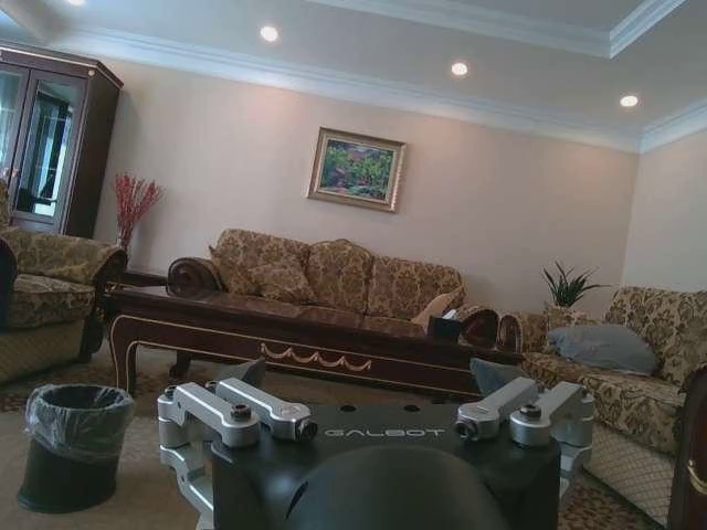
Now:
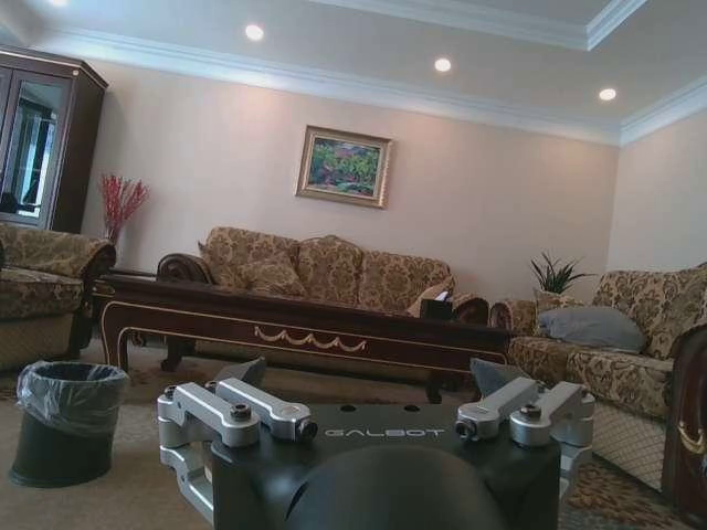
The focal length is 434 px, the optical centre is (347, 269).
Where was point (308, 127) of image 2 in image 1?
[322, 129]
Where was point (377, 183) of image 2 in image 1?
[389, 187]
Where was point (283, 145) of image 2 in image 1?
[296, 146]
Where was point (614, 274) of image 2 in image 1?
[628, 290]
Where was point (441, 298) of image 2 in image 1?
[449, 316]
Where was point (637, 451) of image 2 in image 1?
[644, 484]
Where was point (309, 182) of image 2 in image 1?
[321, 185]
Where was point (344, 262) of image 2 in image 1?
[354, 267]
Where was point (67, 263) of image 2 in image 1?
[80, 269]
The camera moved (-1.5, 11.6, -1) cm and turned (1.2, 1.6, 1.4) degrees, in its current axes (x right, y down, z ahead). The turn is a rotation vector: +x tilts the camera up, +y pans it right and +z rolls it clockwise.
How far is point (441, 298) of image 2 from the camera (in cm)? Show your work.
In image 1: (449, 316)
Lens distortion: small
With the camera's turn undone = (449, 316) rotated by (-1.2, -1.6, -1.4) degrees = (438, 323)
Parallax in y = 323 − 298 = 25 px
Pixels from centre = 323 − 269 = 54 px
Depth = (focal length × move down − pixels from centre × move ahead) ÷ parallax = (434 × 11.6 − 54 × (-1)) ÷ 25 = (5034.4 − (-54)) ÷ 25 = 5088.4 ÷ 25 = 203.5 cm
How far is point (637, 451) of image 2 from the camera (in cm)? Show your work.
In image 1: (644, 484)
Lens distortion: small
With the camera's turn undone = (644, 484) rotated by (-1.2, -1.6, -1.4) degrees = (635, 484)
Parallax in y = 484 − 451 = 33 px
Pixels from centre = 484 − 269 = 215 px
Depth = (focal length × move down − pixels from centre × move ahead) ÷ parallax = (434 × 11.6 − 215 × (-1)) ÷ 33 = (5034.4 − (-215)) ÷ 33 = 5249.4 ÷ 33 = 159.1 cm
